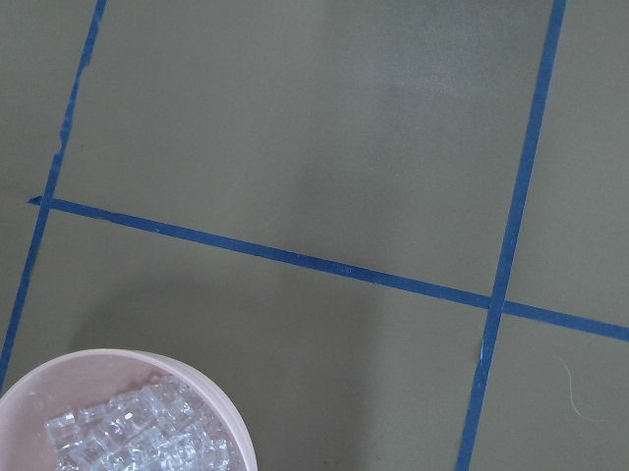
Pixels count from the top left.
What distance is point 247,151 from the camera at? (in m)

Approximately 0.40 m.

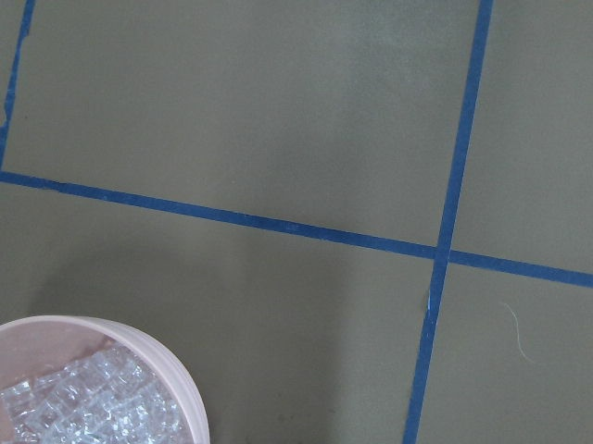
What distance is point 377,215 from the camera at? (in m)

Approximately 0.35 m.

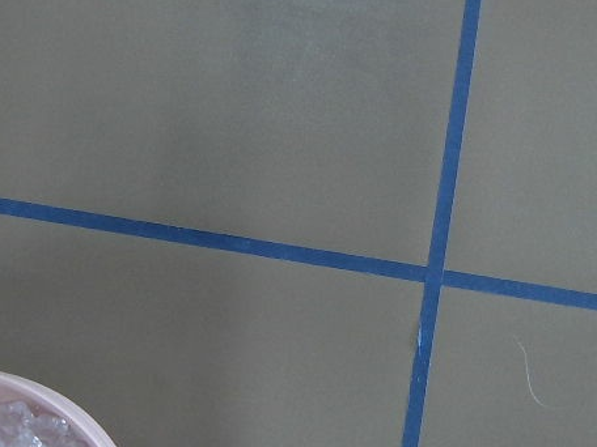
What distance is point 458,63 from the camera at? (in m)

Approximately 0.40 m.

